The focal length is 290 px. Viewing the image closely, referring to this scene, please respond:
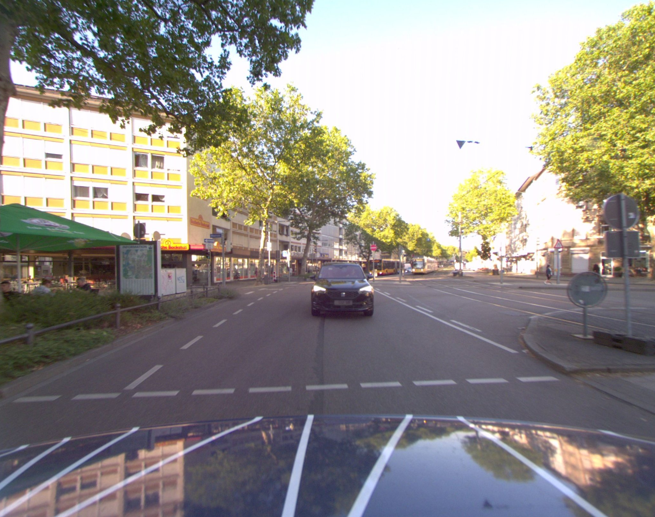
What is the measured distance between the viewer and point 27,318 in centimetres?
490

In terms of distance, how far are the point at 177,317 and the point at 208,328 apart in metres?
1.32

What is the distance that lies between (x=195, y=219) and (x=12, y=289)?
19757 millimetres

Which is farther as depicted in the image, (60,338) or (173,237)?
(173,237)

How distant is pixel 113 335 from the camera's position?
603cm

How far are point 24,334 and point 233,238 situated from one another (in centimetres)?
3063

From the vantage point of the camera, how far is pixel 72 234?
7615 millimetres

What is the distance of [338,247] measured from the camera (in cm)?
7418

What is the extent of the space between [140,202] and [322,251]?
43.6m

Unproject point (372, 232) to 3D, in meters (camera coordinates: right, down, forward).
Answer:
(10.54, -6.10, 70.60)

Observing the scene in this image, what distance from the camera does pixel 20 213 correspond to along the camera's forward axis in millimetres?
7337

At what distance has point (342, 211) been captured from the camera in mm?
45077

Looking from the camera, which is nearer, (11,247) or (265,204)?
(11,247)

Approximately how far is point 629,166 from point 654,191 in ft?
9.60

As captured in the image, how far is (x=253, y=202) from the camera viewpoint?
24987 mm

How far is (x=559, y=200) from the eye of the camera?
39667 millimetres

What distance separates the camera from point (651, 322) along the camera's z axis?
8.78 meters

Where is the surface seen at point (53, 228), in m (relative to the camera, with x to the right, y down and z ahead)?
(-7.34, -0.79, 7.39)

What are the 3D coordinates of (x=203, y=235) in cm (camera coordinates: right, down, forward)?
(-1206, -220, 2768)

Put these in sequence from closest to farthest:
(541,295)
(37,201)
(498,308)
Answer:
(498,308) → (541,295) → (37,201)

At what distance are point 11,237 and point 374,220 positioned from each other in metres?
66.2

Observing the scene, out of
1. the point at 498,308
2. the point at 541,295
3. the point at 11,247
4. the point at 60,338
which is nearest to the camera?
the point at 60,338

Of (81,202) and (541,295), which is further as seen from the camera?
(81,202)
